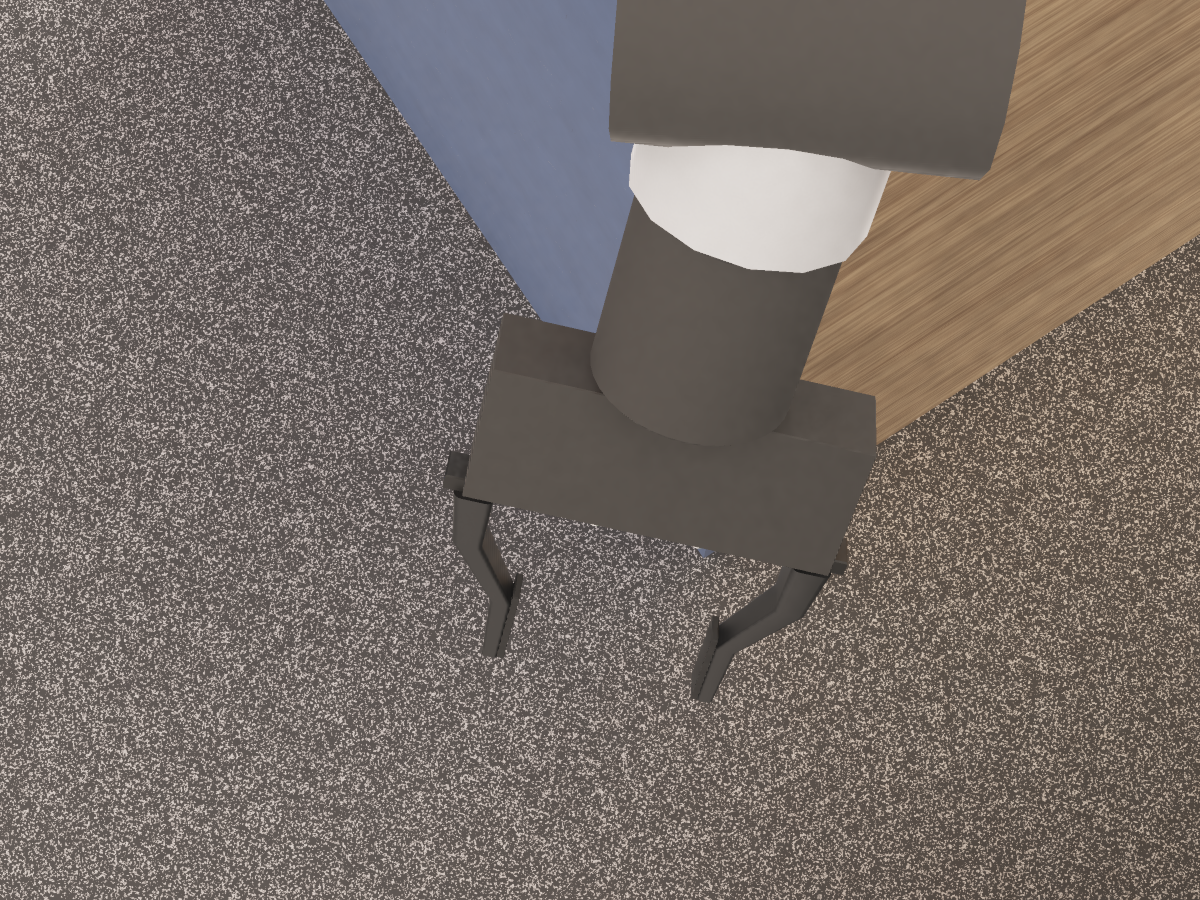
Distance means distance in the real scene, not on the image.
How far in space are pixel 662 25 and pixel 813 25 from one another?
1.49 inches

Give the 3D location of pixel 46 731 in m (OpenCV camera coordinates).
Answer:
(-0.489, 0.249, 1.975)

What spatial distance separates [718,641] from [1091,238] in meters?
1.05

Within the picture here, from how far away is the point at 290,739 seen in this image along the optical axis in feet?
6.47

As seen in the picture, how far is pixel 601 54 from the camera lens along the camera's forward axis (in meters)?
1.24

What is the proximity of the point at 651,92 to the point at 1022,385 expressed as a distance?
1.51 metres

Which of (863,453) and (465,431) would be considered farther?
(465,431)

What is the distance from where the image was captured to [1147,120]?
145.2cm

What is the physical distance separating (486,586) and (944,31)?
0.898ft

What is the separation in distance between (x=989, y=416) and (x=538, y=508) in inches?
54.07

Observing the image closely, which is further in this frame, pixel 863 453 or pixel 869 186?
pixel 863 453

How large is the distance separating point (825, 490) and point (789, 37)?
18.1 centimetres

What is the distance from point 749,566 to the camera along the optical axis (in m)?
2.00

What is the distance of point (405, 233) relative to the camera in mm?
2079

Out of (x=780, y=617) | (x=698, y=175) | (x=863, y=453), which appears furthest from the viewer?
(x=780, y=617)

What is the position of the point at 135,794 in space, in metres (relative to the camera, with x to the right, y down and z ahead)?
(-0.408, 0.302, 1.962)

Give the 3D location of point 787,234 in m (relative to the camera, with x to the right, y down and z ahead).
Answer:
(0.052, -0.059, 0.615)

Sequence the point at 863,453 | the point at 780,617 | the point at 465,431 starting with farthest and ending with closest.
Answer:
the point at 465,431 > the point at 780,617 > the point at 863,453

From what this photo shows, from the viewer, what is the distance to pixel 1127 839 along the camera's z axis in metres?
1.95

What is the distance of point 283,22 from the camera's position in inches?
83.80

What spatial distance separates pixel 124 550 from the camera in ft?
6.60

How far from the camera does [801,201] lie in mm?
608

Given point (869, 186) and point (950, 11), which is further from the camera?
point (869, 186)
